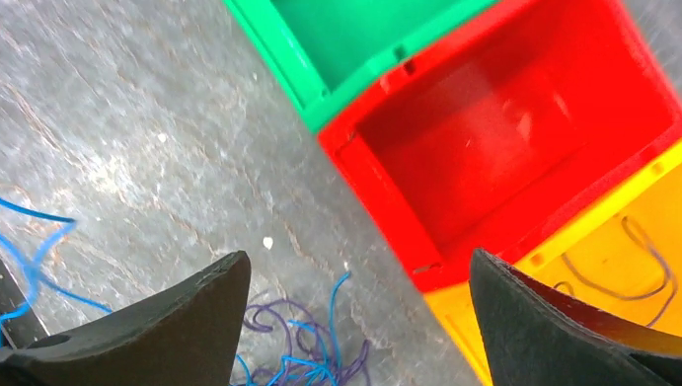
Along the camera's viewing axis, pixel (16, 262) is 28.0 cm out.
The distance from the camera to pixel (494, 22) is 22.7 cm.
The vector from pixel (207, 253) to pixel (494, 22) has a length of 22.4 cm.
